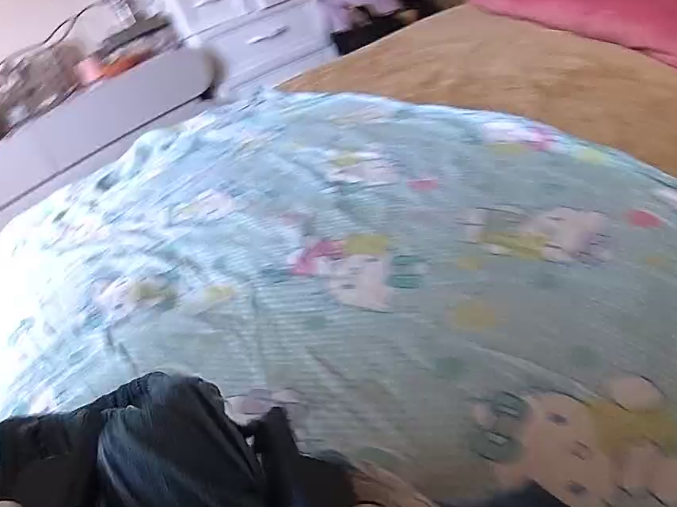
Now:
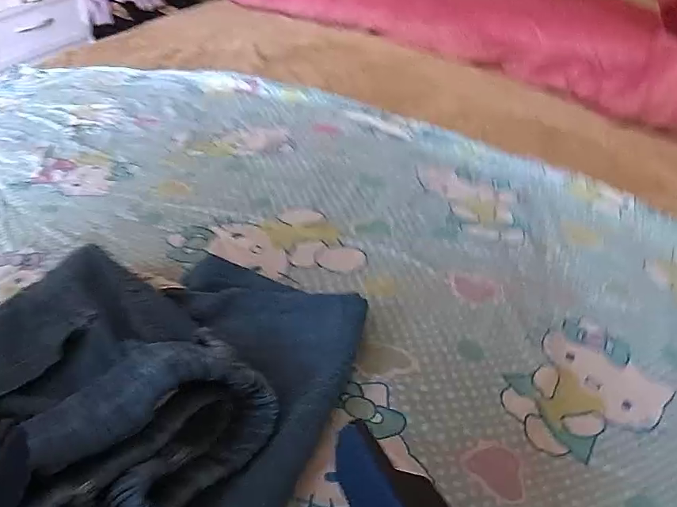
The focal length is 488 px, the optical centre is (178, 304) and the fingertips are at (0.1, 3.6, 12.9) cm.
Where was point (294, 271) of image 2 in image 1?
[623, 502]
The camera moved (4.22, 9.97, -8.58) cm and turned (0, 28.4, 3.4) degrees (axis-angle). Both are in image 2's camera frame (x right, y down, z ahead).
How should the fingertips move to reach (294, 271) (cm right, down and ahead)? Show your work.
Same point in image 1: (623, 502)
Lens distortion: too large to triangulate
Estimated depth ≈ 30.3 cm
Right of the camera ≈ 7.4 cm
Down from the camera ≈ -2.1 cm
From the fingertips = (right, down, depth) - fingertips = (7.4, -2.1, 30.3) - (0.1, 3.6, 12.9) = (7.3, -5.7, 17.4) cm
If I closed now, would that point be between the fingertips? no
